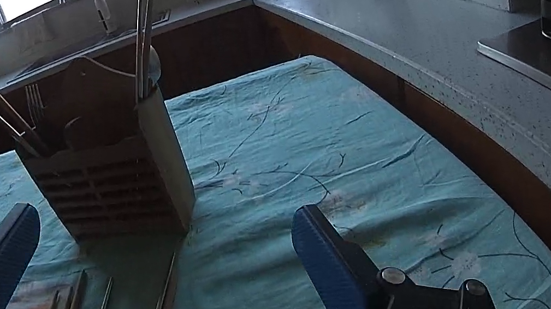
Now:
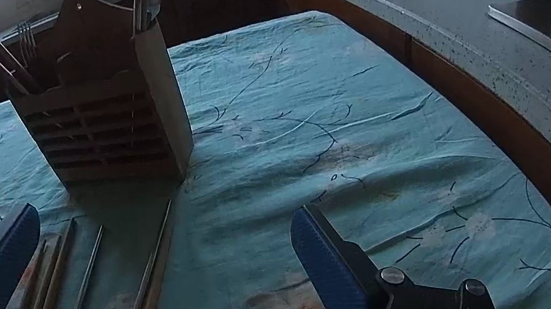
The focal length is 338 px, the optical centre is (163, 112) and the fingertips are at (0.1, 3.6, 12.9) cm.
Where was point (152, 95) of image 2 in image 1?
[154, 159]
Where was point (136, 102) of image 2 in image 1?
[140, 165]
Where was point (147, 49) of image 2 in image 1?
[149, 117]
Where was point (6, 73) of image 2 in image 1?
[15, 134]
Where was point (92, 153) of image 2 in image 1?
[100, 210]
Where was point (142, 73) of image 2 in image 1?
[145, 141]
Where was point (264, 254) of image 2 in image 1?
[261, 302]
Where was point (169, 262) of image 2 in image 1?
out of view
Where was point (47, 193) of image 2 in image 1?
[58, 245]
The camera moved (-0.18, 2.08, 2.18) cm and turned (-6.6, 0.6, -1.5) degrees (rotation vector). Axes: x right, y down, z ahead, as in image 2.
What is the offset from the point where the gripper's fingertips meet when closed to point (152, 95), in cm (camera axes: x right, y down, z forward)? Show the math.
Same point in image 1: (154, 159)
Lens distortion: too large to triangulate
Depth ≈ 26.5 cm
Right of the camera = (x - centre x) · depth / focal length = (152 - 163) · 26.5 / 338 = -0.9 cm
Down from the camera = (y - centre y) · depth / focal length = (95 - 112) · 26.5 / 338 = -1.3 cm
Offset = (right, down, depth) - fingertips = (-0.9, -1.3, 26.5) - (0.1, 3.6, 12.9) = (-1.0, -4.9, 13.6) cm
Would closing now pinch that exact spot? no
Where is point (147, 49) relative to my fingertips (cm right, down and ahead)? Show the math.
Same point in image 1: (149, 117)
Lens distortion: small
Corrected for the turn = (149, 117) rotated by (6.6, -0.6, 1.5) degrees = (146, 78)
Shift in y = 78 - 49 = 29 px
Pixels from centre = 78 - 112 = -34 px
Depth = (focal length · move down - pixels from centre · move ahead) / shift = (338 · 2.08 - (-34) · 2.18) / 29 = (703.04 - (-74.12)) / 29 = 777.16 / 29 = 26.8 cm
Right of the camera = (x - centre x) · depth / focal length = (147 - 163) · 26.8 / 338 = -1.3 cm
Down from the camera = (y - centre y) · depth / focal length = (49 - 112) · 26.8 / 338 = -5.0 cm
Offset = (right, down, depth) - fingertips = (-1.3, -5.0, 26.8) - (0.1, 3.6, 12.9) = (-1.4, -8.6, 13.9) cm
Would closing now pinch that exact spot? no
